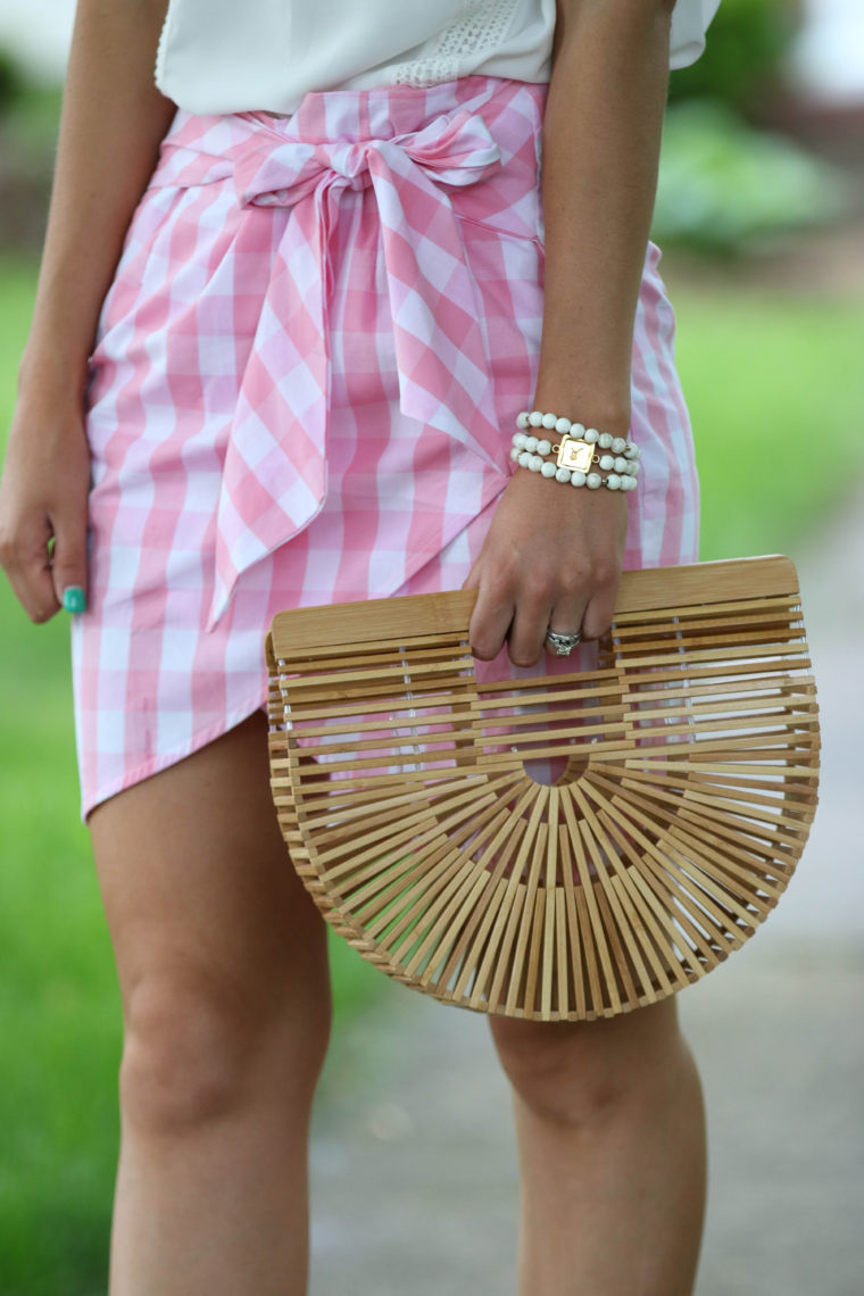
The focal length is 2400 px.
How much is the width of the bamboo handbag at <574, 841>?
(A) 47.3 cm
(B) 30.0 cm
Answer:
(B)
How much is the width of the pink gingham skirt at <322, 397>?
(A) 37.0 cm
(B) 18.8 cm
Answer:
(A)
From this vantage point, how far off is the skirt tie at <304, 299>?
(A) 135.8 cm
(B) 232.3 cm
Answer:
(A)
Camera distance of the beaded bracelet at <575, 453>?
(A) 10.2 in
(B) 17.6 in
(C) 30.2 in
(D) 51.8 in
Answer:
(D)
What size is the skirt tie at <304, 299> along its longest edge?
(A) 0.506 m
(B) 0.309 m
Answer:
(B)
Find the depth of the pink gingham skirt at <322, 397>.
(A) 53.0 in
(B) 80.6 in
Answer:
(A)
